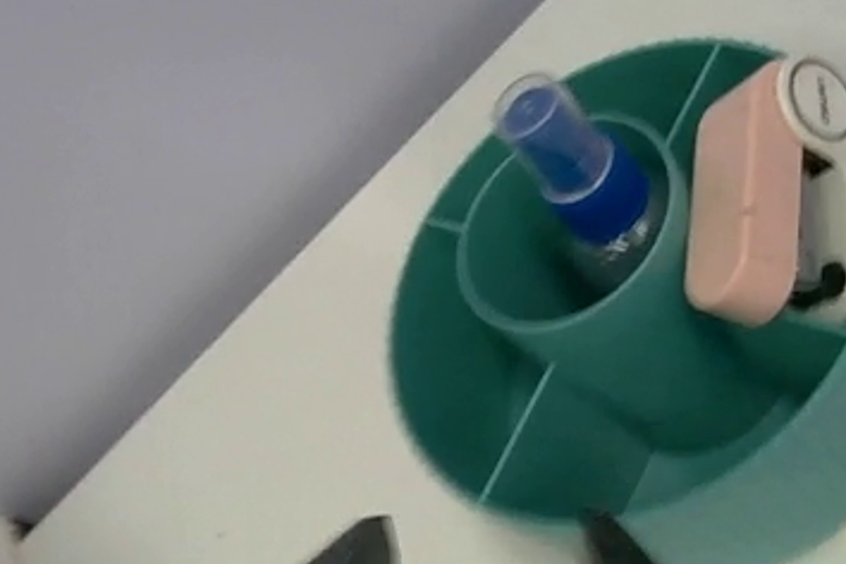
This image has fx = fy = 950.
Give the depth of the blue marker at [596, 185] relative to the camera. Use a full sentence.
The range from the camera to the blue marker at [596, 185] is 0.212 m.
Length of the blue marker at [596, 185] (longest side)? Use a full sentence.
The longest measurement of the blue marker at [596, 185] is around 0.052 m.
Is the blue marker at [596, 185]'s width under 0.04 m? Yes or no?
yes
The teal divided pot at [553, 400] and the blue marker at [596, 185]: distance? Use a full sentence.
From the teal divided pot at [553, 400] to the blue marker at [596, 185] it is 0.066 m.
